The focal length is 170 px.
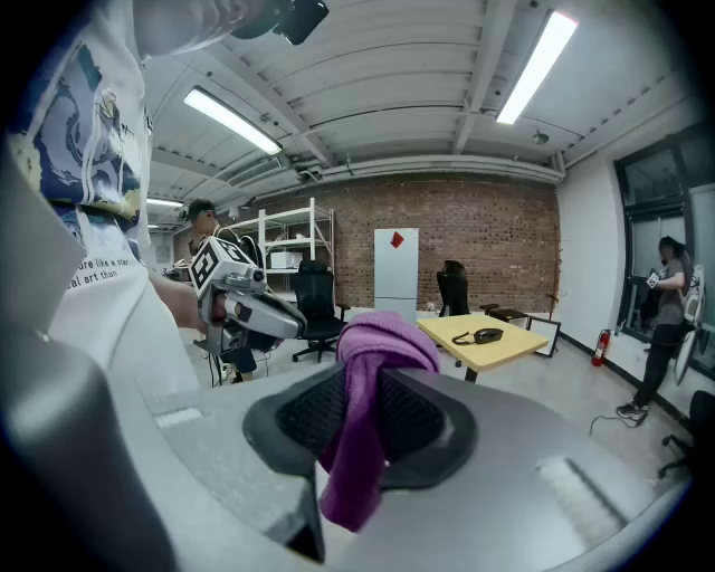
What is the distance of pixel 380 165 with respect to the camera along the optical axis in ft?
6.835

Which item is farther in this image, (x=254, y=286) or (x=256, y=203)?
(x=256, y=203)

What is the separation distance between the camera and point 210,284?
0.563ft

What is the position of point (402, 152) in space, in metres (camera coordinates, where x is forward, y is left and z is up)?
(2.180, -0.640, 2.019)

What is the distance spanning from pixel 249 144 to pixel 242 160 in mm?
343

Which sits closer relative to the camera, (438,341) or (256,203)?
(438,341)

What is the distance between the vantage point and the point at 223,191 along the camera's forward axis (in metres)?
2.907

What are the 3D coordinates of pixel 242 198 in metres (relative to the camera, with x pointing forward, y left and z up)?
(3.088, 2.625, 1.907)

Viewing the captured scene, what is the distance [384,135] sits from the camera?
1850mm

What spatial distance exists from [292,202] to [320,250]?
3.671 ft

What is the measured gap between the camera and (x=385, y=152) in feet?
7.303

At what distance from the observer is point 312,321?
1863mm

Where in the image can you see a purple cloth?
[380, 336]

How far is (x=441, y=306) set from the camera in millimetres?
2415

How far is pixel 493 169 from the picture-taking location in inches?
68.07

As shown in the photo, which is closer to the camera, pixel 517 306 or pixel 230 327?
pixel 230 327

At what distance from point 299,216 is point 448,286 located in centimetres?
219.6

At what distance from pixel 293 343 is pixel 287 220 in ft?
6.315
